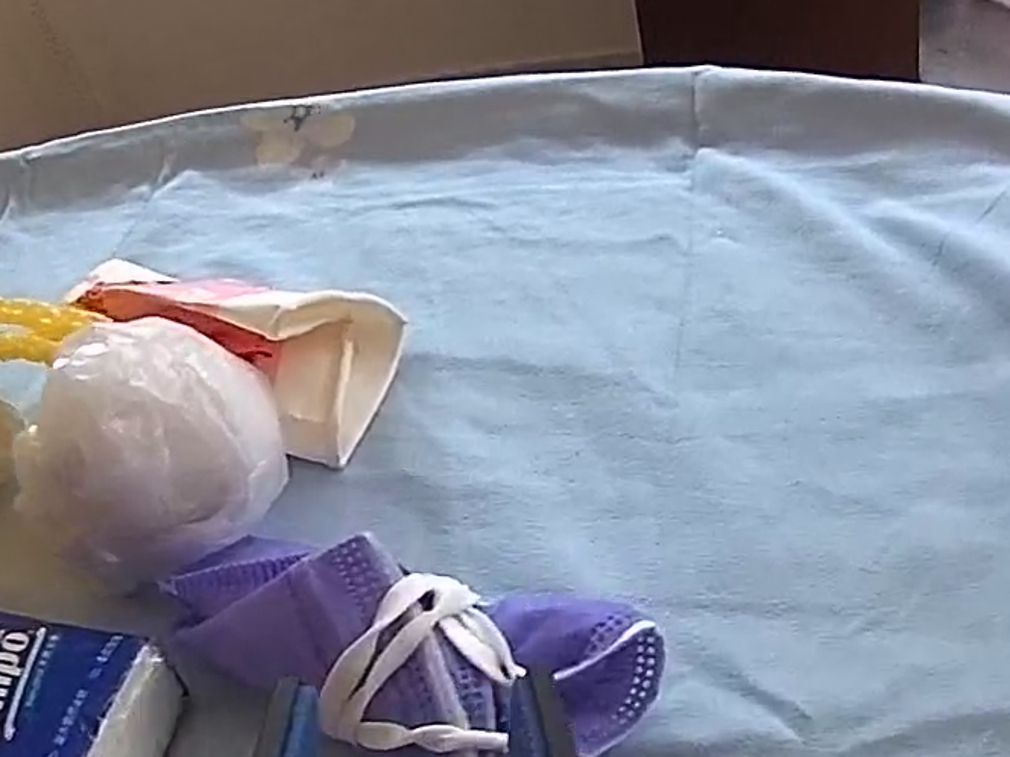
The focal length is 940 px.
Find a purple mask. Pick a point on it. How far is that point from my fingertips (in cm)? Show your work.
Where the fingertips would meet: at (417, 718), depth ≈ 12.9 cm
Purple mask: at (409, 661), depth ≈ 16.4 cm
Ahead = object depth - fingertip depth = 16.4 - 12.9 = 3.5 cm
Right of the fingertips ≈ -0.1 cm
Down from the fingertips ≈ -0.1 cm
Total distance = √(ahead² + right² + down²) = √(3.5² + (-0.1)² + (-0.1)²) = 3.5 cm
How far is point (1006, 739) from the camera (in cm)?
13.7
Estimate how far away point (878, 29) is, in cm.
48.0
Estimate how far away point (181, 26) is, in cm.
131.5
